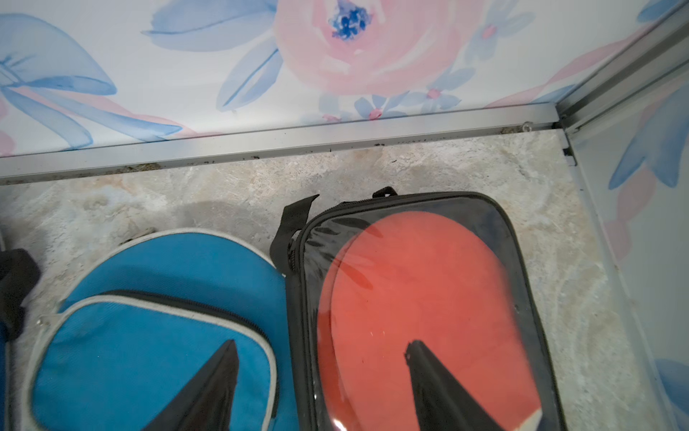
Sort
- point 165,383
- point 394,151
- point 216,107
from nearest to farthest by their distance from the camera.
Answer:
1. point 165,383
2. point 216,107
3. point 394,151

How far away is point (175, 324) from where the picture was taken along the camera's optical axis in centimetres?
15.1

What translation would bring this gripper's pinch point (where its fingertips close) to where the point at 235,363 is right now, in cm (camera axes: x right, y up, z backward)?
(-3.6, -0.1, 0.4)

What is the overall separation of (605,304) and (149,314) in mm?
351

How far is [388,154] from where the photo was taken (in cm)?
23.8

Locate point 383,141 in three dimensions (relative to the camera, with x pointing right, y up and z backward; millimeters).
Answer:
(52, 68, -239)

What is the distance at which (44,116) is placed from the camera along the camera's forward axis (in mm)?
190

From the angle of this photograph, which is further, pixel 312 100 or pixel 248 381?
pixel 312 100

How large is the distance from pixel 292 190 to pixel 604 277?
0.283 metres

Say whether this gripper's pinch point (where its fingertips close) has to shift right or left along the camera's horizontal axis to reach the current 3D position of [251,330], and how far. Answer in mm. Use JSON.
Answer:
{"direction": "left", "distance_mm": 50}

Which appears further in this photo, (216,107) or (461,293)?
(216,107)

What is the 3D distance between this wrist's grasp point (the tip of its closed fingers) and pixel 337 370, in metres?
0.057

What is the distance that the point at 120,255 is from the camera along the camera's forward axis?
0.578 ft

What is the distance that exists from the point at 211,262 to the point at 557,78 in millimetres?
325

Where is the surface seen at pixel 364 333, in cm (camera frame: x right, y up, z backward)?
(2.1, -6.8, -14.9)

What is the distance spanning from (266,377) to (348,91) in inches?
7.93

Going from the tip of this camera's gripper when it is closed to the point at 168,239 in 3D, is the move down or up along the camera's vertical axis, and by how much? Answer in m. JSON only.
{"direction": "up", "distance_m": 0.034}

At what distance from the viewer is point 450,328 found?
155 mm

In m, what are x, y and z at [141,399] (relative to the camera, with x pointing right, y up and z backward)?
(-0.110, -0.100, -0.140)

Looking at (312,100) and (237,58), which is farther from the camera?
(312,100)

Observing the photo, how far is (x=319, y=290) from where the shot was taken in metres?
0.157

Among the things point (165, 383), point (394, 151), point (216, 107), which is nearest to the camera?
point (165, 383)

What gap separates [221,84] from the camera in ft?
0.597

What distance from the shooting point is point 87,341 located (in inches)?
5.79

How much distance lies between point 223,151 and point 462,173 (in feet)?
0.756

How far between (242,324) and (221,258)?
51mm

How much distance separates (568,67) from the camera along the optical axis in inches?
8.07
